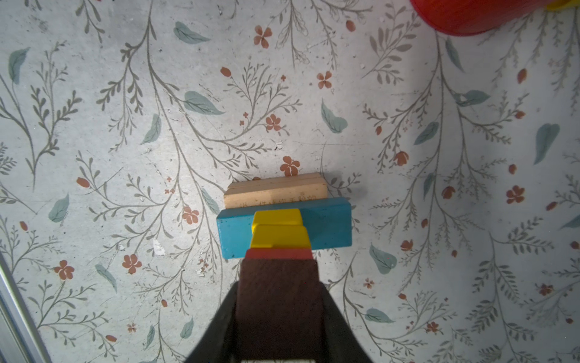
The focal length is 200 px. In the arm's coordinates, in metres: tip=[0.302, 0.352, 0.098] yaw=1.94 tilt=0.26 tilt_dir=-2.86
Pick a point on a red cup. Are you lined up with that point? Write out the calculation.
Red cup: pixel (460, 18)
Spot straight below the gripper: (277, 294)
Gap right in the image ~ 0.122 m
Gap up in the image ~ 0.137 m
Image right, in the arm's axes = (cos(yaw), sin(yaw)) = (cos(1.94), sin(1.94)) = (-0.361, 0.933)
Image up, in the arm's axes = (-sin(yaw), cos(yaw)) = (-0.933, -0.361)
Move = gap right * image right + gap up * image up = 0.122 * (-0.361, 0.933) + 0.137 * (-0.933, -0.361) = (-0.172, 0.064) m
New position = tip + move = (0.302, 0.352) + (-0.172, 0.064) = (0.130, 0.416) m
Length of the move = sqrt((-0.172)**2 + 0.064**2) = 0.184 m
Lined up (within 0.02 m)? 0.184 >= 0.02, so no
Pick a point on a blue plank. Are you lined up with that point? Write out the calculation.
Blue plank: pixel (325, 213)
Spot straight below the gripper: (277, 294)
Gap right in the image ~ 0.032 m
Gap up in the image ~ 0.020 m
Image right, in the arm's axes = (cos(yaw), sin(yaw)) = (cos(1.94), sin(1.94)) = (-0.361, 0.933)
Image up, in the arm's axes = (-sin(yaw), cos(yaw)) = (-0.933, -0.361)
Move = gap right * image right + gap up * image up = 0.032 * (-0.361, 0.933) + 0.020 * (-0.933, -0.361) = (-0.030, 0.023) m
New position = tip + move = (0.302, 0.352) + (-0.030, 0.023) = (0.272, 0.375) m
Length of the move = sqrt((-0.030)**2 + 0.023**2) = 0.038 m
Lined up (within 0.02 m)? 0.038 >= 0.02, so no
